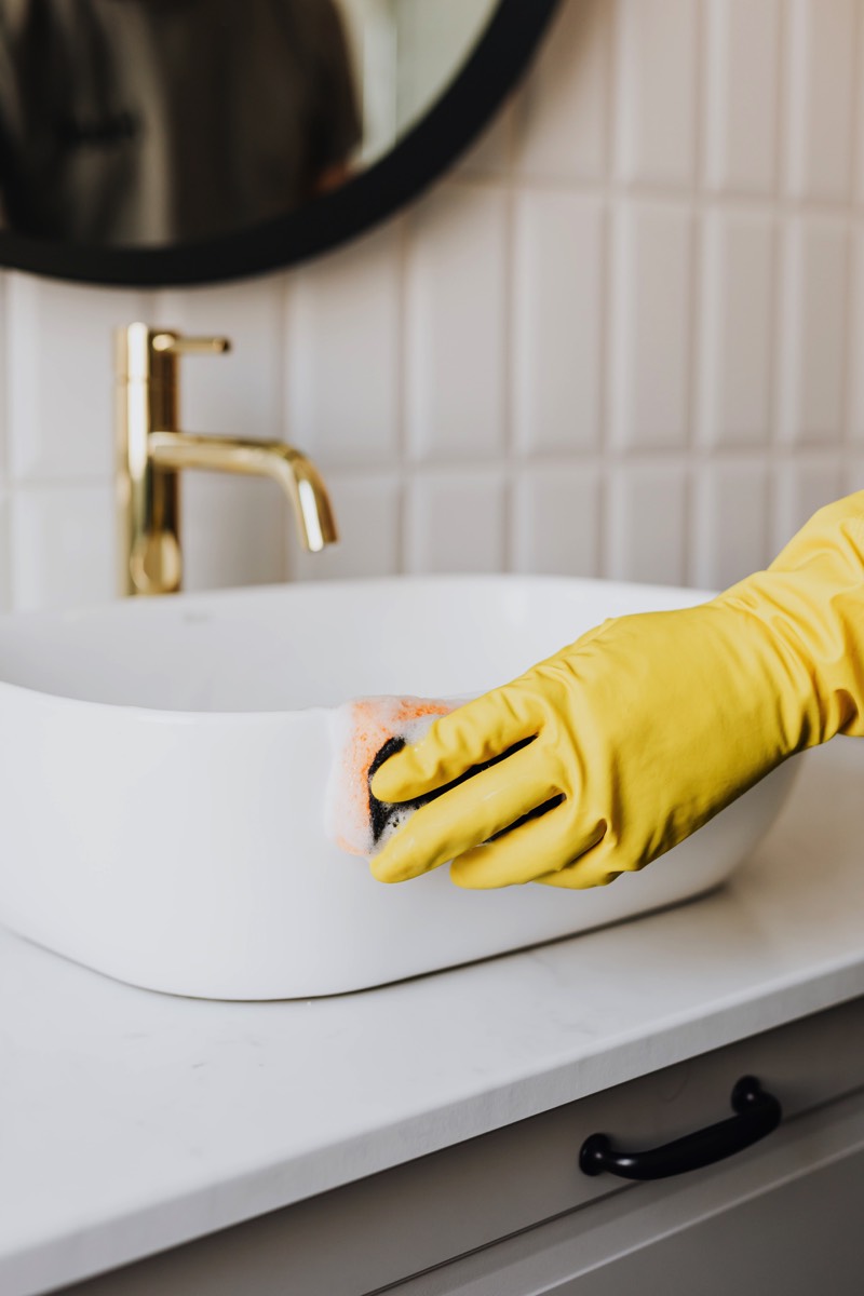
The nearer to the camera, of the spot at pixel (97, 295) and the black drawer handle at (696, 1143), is the black drawer handle at (696, 1143).
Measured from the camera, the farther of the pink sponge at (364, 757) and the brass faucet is the brass faucet.
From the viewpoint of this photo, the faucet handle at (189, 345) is 131 centimetres away.
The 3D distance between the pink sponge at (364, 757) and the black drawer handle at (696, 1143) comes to 25 centimetres.
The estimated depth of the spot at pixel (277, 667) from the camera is 134 centimetres.
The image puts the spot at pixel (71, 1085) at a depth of 88 centimetres.
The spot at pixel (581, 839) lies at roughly 90 centimetres from the camera.
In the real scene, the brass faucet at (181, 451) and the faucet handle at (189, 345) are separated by 7 centimetres, point to point.
